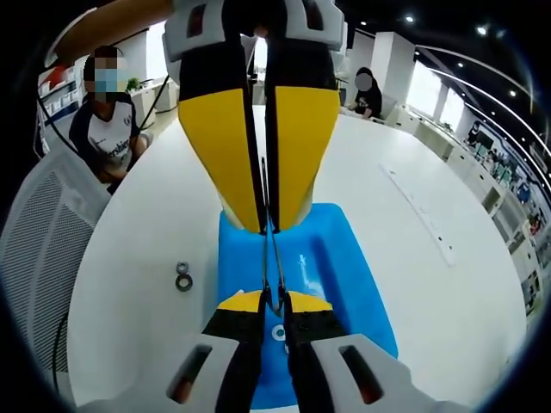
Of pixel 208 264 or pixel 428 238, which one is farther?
pixel 428 238

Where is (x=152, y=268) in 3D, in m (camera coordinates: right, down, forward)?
(-0.140, 0.066, 0.162)

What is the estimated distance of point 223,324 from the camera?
0.066m

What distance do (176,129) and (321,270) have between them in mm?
528

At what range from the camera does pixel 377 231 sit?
0.780 feet

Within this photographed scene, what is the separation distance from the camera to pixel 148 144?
80.9 centimetres

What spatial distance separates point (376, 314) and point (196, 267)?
177 millimetres

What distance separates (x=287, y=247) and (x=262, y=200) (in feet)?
0.491

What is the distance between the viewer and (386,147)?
19.67 inches

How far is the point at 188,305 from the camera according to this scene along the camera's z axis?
5.65 inches

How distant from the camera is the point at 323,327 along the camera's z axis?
66mm

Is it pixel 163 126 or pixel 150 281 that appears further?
pixel 163 126

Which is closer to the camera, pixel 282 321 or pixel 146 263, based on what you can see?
pixel 282 321

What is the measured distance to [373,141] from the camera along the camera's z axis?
0.511 m

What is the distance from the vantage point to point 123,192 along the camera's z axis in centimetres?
24.1

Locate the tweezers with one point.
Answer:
(268,257)

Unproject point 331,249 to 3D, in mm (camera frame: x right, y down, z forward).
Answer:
(59, 43, 188)

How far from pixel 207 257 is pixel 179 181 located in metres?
0.159
